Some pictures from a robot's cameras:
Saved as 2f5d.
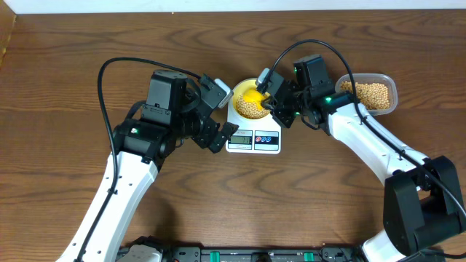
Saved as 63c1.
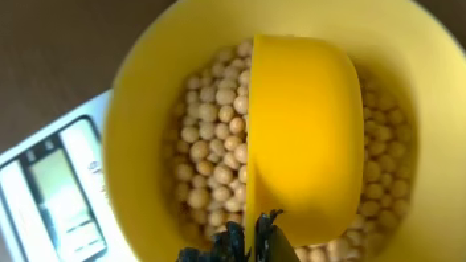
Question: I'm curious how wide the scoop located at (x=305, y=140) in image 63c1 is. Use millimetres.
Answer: 30 mm

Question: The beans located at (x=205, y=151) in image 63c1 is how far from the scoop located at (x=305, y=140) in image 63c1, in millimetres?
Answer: 65 mm

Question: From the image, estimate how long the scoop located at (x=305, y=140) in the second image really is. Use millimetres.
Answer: 57 mm

